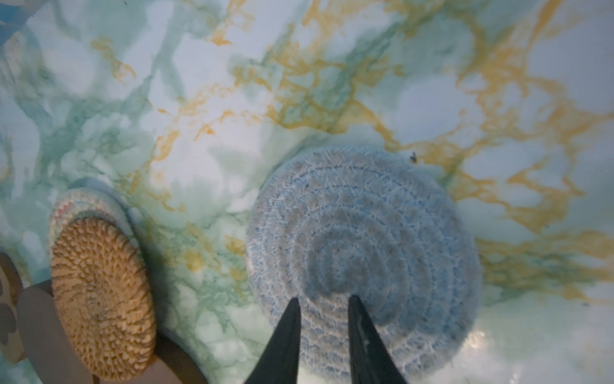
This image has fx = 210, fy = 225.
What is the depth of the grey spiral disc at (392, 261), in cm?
9.7
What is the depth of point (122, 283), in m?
0.134
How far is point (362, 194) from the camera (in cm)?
9.0
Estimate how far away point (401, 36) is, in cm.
8.1
